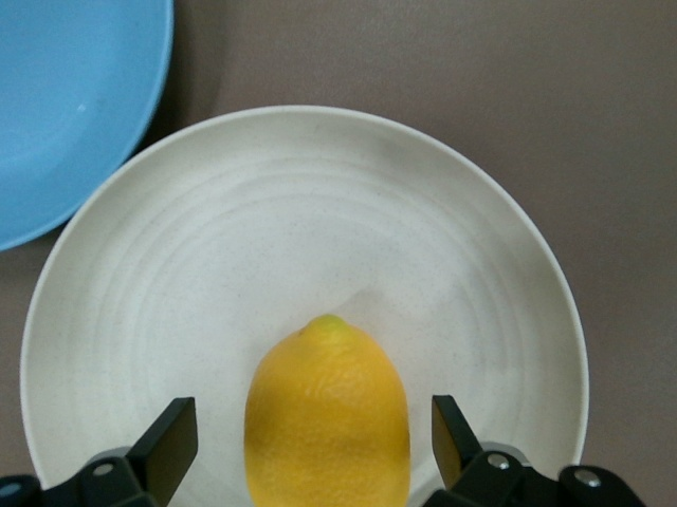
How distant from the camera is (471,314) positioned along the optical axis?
0.170 m

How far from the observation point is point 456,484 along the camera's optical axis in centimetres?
9.3

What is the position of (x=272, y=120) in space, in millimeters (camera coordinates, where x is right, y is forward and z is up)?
(-26, 153, 50)

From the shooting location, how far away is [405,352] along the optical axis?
0.171 meters

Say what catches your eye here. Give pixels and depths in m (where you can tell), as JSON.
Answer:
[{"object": "beige-pink plate", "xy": [317, 233], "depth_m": 0.169}, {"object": "yellow-orange lemon", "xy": [329, 417], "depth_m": 0.131}, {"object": "blue plate", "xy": [63, 95]}]

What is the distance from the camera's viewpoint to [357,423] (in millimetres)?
132

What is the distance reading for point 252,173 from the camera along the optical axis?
6.42 inches

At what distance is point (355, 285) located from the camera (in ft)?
0.562

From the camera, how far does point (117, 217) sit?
0.515ft

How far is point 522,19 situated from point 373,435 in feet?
0.585

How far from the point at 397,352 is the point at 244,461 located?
0.071 metres

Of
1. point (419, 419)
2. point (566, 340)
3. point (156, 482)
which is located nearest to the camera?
point (156, 482)

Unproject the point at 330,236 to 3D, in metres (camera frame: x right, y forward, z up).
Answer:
(-0.004, 0.169, 0.008)

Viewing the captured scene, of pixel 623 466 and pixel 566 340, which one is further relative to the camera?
pixel 623 466

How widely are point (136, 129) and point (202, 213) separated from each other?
3.9cm

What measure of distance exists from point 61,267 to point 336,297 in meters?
0.106

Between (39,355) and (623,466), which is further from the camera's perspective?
(623,466)

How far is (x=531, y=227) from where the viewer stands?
0.492 ft
